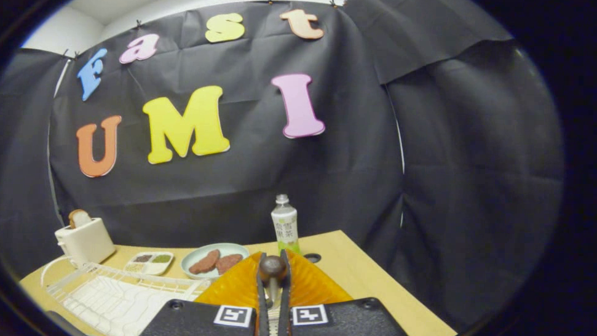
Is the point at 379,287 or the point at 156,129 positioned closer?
the point at 379,287

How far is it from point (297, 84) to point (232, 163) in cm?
45.5

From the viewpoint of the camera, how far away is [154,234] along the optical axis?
0.61 metres

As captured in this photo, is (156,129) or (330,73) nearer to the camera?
(156,129)

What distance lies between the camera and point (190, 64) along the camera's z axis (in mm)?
669

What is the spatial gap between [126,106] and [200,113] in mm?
398

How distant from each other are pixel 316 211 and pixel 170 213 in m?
0.59

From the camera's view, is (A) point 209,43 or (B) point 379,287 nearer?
(B) point 379,287

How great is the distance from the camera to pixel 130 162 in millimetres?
599

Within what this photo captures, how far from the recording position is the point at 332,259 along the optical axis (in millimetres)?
453

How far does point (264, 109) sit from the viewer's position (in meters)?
0.74

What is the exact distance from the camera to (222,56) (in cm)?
70.3

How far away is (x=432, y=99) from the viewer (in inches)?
22.41

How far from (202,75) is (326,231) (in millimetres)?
919

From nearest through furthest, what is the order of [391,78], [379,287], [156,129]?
[379,287] → [156,129] → [391,78]

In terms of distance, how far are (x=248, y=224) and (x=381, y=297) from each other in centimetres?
56.7

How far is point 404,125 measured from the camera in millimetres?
760

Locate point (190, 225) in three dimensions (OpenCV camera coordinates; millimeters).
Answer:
(-411, 256, 655)

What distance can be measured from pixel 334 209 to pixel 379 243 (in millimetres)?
333

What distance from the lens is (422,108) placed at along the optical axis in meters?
0.64

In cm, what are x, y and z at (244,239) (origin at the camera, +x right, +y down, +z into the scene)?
(-20.1, 31.9, 70.1)

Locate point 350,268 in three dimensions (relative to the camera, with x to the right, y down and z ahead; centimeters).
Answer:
(12.9, 26.4, 39.3)

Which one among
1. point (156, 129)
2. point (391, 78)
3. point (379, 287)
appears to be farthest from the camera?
point (391, 78)
